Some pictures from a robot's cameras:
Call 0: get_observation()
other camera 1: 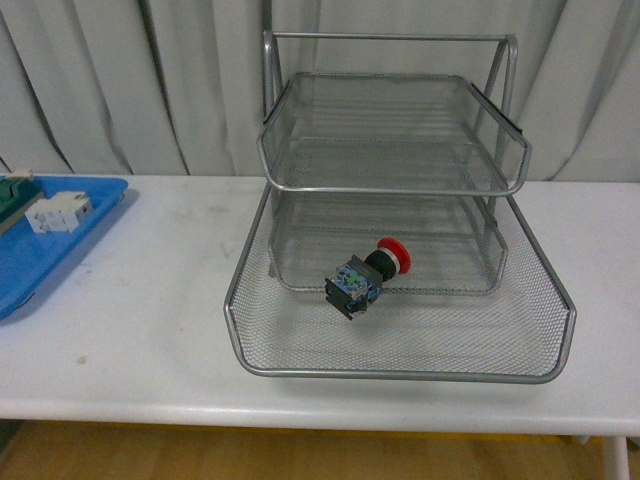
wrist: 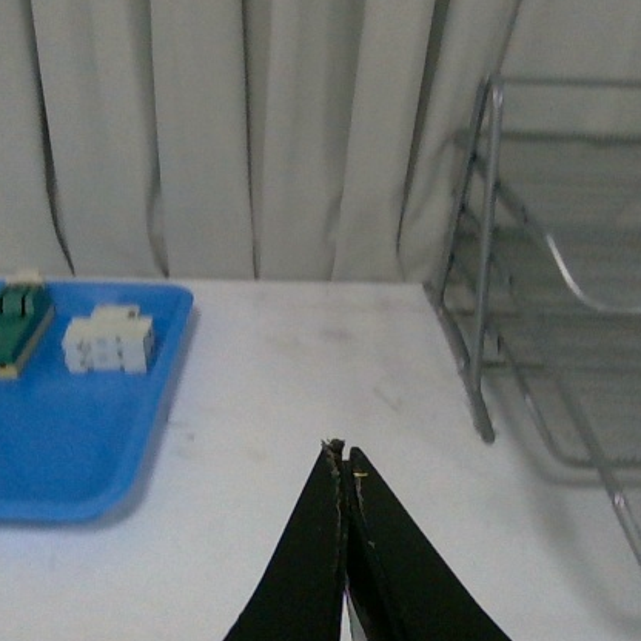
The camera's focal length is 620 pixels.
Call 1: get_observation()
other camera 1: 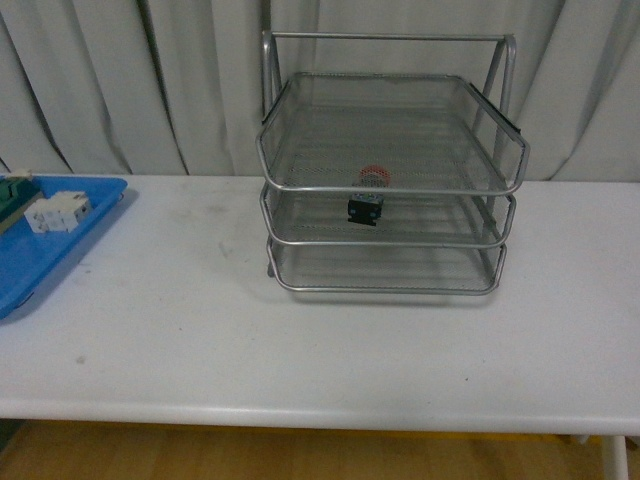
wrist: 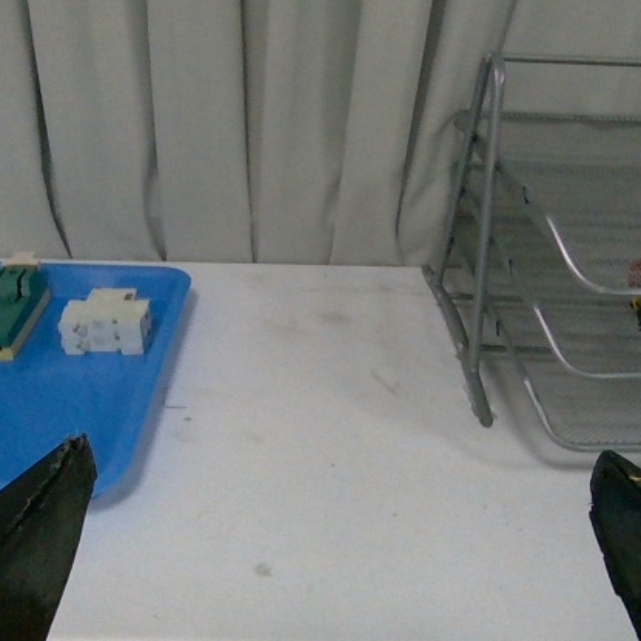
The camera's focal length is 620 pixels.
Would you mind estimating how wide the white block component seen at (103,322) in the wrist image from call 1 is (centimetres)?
8.3 cm
